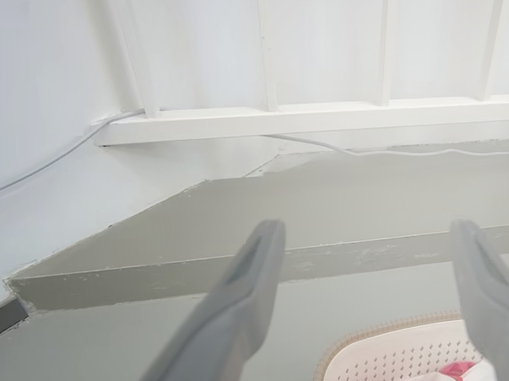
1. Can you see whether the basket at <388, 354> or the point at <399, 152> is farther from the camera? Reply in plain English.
The point at <399, 152>, it's more distant.
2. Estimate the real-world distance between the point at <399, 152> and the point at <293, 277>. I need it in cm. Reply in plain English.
It comes to 42.1 centimetres.
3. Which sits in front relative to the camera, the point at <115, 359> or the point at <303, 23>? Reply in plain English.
The point at <115, 359> is the nearer one.
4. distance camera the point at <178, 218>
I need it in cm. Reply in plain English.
I'd estimate 81.1 centimetres.
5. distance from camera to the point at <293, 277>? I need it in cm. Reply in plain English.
Approximately 72.5 centimetres.
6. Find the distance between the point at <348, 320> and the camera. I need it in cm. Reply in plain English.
Depth: 63.9 centimetres.
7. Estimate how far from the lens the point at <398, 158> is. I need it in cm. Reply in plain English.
It's 92.5 centimetres away.
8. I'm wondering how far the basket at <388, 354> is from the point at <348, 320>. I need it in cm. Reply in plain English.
I get 16.7 centimetres.
